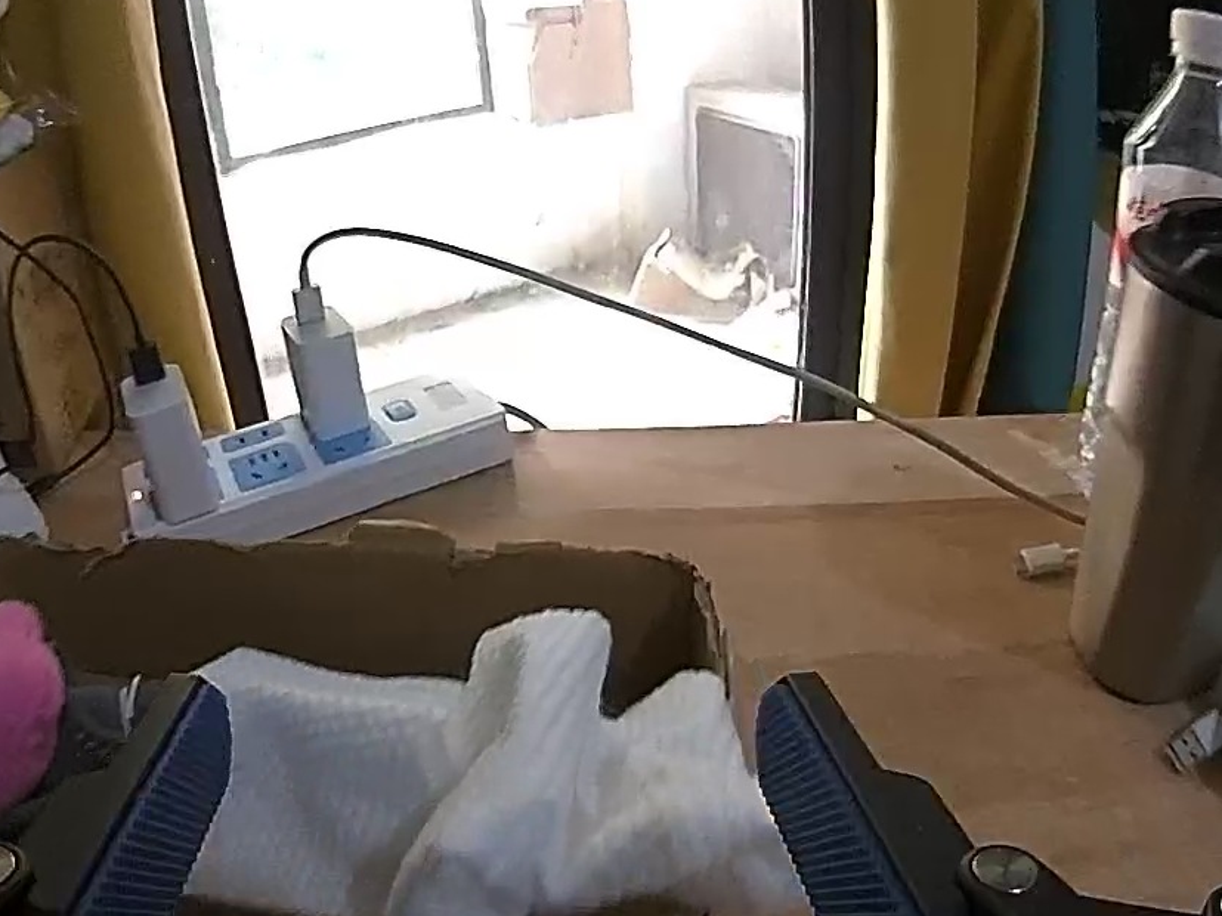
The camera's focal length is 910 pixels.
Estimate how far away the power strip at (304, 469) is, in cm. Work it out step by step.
Actual size: about 18.6 cm
Endpoints: (128, 522), (501, 412)
Size in the image = sqrt((501 - 128)^2 + (522 - 412)^2) = 389 px
Depth = focal length * actual size / size in the image = 910 * 18.6 / 389 = 43.5 cm
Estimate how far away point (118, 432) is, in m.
0.520
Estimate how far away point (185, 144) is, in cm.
70.5
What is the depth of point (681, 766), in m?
0.172
